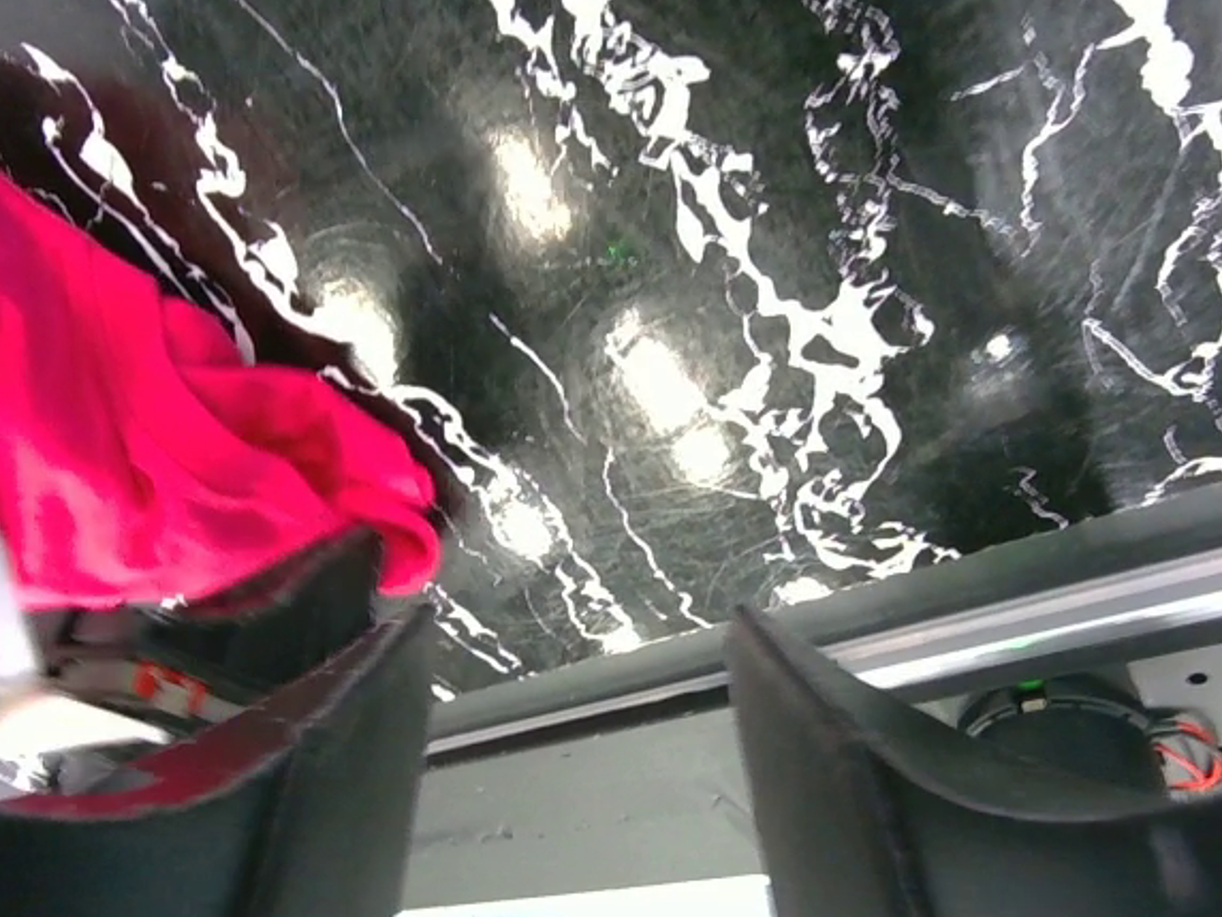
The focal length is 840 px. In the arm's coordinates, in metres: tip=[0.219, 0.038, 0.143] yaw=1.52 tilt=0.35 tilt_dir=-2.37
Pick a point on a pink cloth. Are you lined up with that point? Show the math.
Pink cloth: pixel (80, 407)
Spot straight below the gripper: (699, 322)
Offset right in the image ≈ -0.185 m
Offset up in the image ≈ -0.022 m
Image right, in the arm's axes = (cos(yaw), sin(yaw)) = (cos(1.52), sin(1.52)) = (0.051, 0.999)
Image up, in the arm's axes = (-sin(yaw), cos(yaw)) = (-0.999, 0.051)
Move = offset right × image right + offset up × image up = -0.185 × (0.051, 0.999) + (-0.022) × (-0.999, 0.051) = (0.013, -0.186) m
Goal = tip + move = (0.219, 0.038) + (0.013, -0.186) = (0.232, -0.148) m
Distance to move = √(0.013² + (-0.186)²) = 0.186 m
Lined up (within 0.02 m)? 0.186 ≥ 0.02, so no
